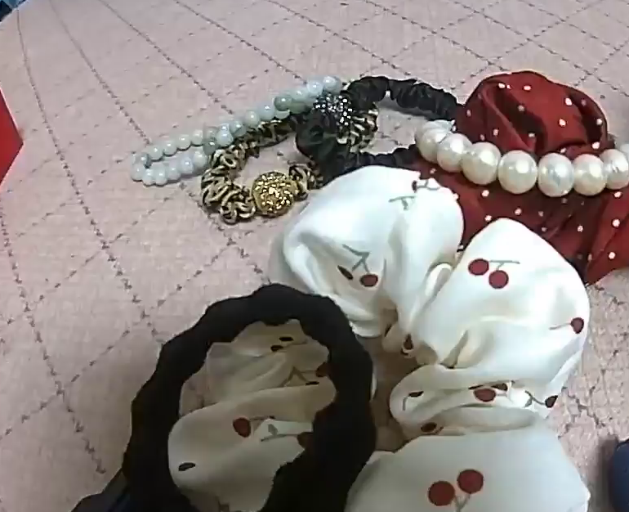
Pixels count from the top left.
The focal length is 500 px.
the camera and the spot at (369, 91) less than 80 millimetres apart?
no
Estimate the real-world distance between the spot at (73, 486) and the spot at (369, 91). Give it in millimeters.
150
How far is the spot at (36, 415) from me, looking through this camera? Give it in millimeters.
119
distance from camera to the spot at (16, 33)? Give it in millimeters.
325
